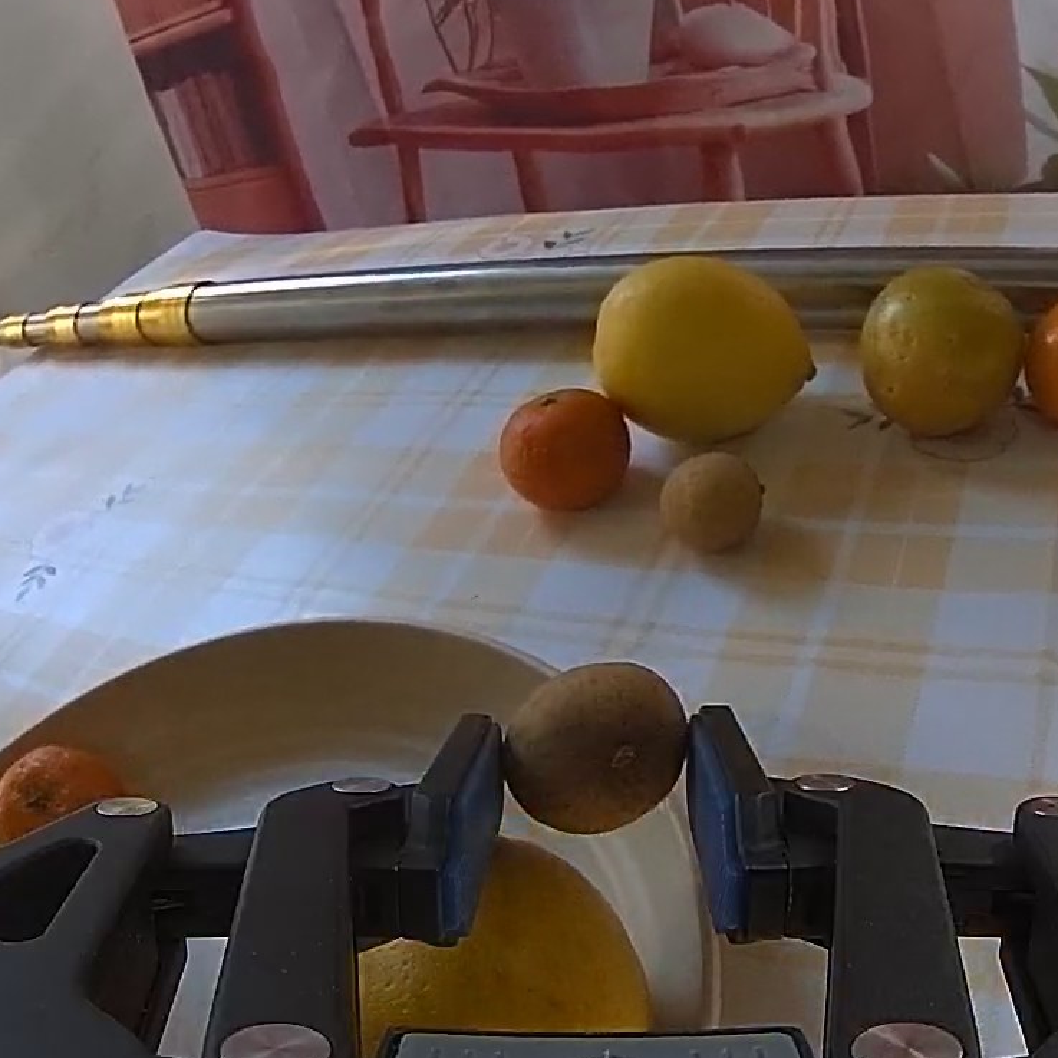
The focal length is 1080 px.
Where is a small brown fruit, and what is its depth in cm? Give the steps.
Position in the image: (597, 747)
Opposite edges: (596, 663), (596, 834)
Size in the image = 834 − 663 = 171 px
True size ≈ 2.3 cm
Depth = focal length × true size ÷ size in the image = 1080 × 2.3 ÷ 171 = 14.5 cm
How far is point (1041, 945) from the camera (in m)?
0.075
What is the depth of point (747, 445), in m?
0.322
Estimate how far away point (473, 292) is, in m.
0.413
